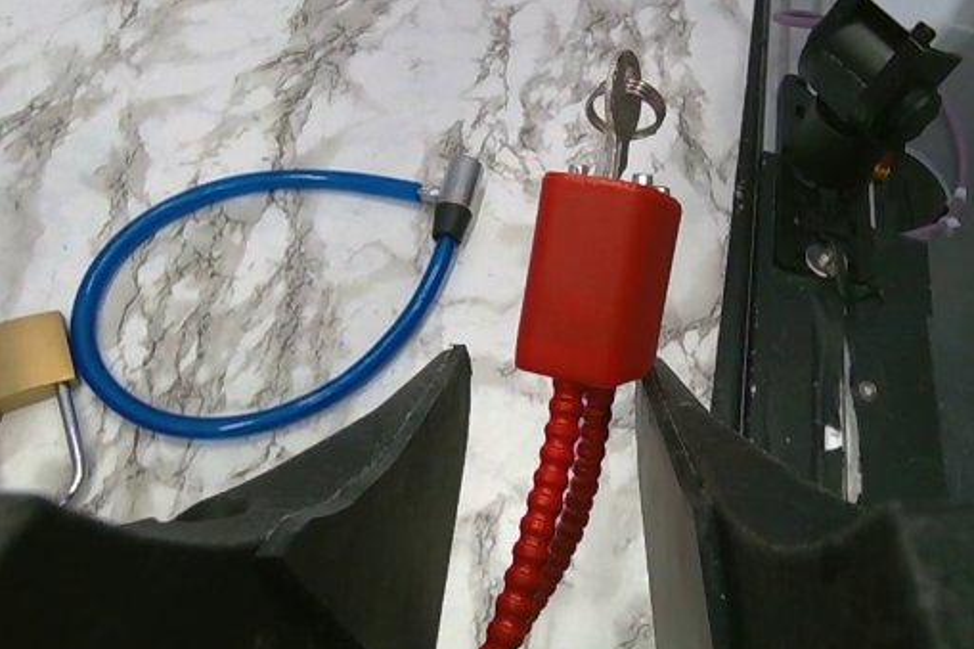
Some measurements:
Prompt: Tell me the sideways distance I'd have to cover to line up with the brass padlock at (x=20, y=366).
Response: 28.8 centimetres to the left

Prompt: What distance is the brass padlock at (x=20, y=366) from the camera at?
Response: 38.6 centimetres

